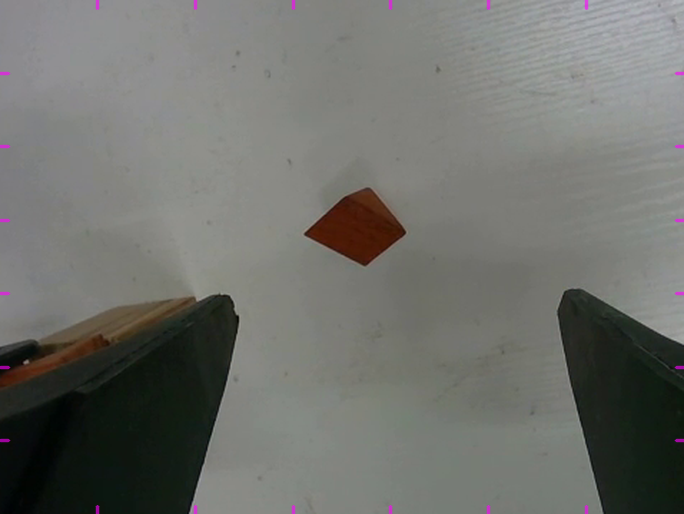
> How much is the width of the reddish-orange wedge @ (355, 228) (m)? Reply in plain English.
I'd estimate 0.033 m.
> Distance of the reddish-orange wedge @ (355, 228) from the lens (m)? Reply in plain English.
0.263 m from the camera.
